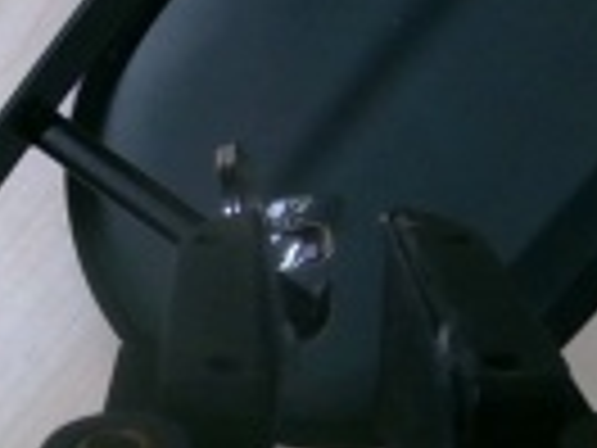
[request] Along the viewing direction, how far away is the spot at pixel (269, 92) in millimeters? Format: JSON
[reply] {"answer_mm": 290}
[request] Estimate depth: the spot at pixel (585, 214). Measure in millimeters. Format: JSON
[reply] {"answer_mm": 299}
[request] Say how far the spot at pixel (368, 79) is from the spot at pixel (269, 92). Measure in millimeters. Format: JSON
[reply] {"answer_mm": 29}
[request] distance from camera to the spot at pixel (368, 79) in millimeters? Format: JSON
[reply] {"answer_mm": 291}
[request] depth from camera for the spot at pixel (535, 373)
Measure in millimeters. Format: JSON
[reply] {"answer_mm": 81}
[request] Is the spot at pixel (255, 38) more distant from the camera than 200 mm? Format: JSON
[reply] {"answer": true}
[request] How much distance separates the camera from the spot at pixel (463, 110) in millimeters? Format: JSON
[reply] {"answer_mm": 294}
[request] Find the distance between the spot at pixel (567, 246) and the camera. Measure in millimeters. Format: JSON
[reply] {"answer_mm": 299}
